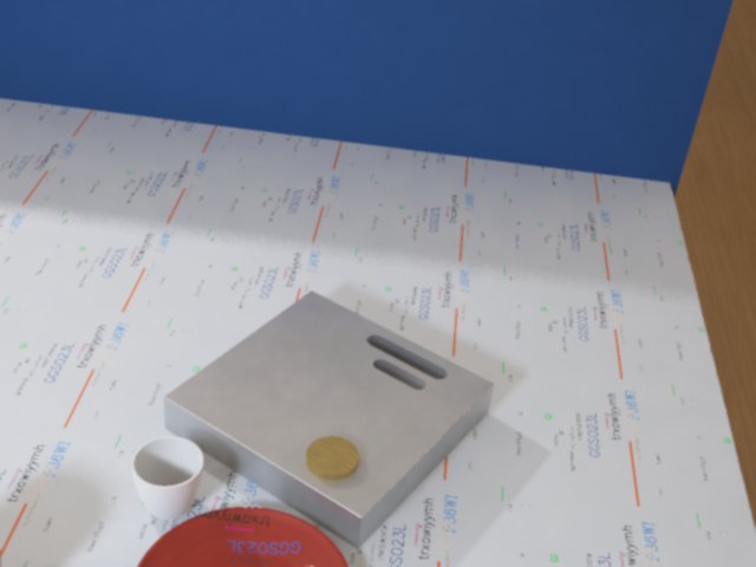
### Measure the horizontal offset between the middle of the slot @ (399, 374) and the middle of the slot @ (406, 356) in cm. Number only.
2.6

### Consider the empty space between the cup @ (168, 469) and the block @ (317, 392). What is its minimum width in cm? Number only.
3.2

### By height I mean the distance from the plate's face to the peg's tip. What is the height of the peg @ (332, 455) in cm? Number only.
0.7

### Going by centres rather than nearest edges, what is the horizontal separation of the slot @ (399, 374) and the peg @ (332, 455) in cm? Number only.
12.6

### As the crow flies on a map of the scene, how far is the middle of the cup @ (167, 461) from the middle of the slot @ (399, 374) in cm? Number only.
23.0

